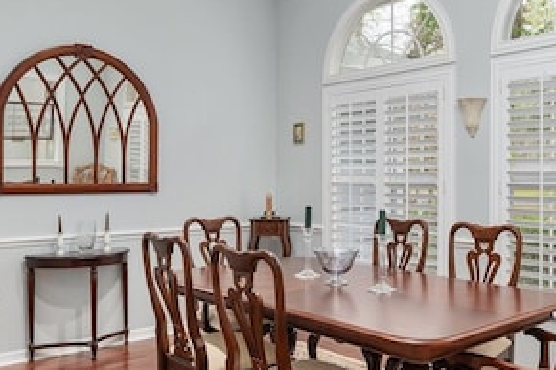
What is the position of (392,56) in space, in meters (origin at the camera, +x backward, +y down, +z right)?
(-4.70, -0.98, 0.88)

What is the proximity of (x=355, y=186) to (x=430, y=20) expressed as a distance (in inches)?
53.7

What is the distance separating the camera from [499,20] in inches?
149

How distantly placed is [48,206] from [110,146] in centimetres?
61

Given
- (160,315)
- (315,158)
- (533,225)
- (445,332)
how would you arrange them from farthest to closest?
(315,158), (533,225), (160,315), (445,332)

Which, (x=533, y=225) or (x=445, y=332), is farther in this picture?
(x=533, y=225)

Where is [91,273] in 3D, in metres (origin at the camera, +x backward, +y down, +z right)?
(-4.34, 0.61, -1.28)

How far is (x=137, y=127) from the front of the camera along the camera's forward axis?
4.76 meters

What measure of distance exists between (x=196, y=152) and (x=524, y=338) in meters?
2.83

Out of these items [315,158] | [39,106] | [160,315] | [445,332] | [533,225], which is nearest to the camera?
[445,332]

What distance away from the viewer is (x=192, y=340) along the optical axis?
8.47ft

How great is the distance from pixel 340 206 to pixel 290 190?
2.07 ft

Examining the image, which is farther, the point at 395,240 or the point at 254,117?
the point at 254,117

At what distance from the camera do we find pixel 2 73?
164 inches

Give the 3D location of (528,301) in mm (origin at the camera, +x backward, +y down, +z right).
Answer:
(-2537, 484, 1038)

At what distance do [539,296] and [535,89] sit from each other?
4.88 ft

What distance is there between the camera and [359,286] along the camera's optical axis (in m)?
2.91

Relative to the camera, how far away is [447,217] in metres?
4.10

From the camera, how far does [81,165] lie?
450 centimetres

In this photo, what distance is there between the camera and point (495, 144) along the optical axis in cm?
382

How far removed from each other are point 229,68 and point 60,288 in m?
2.24

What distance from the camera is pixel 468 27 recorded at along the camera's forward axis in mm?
3998

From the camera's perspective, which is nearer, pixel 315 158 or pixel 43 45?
pixel 43 45
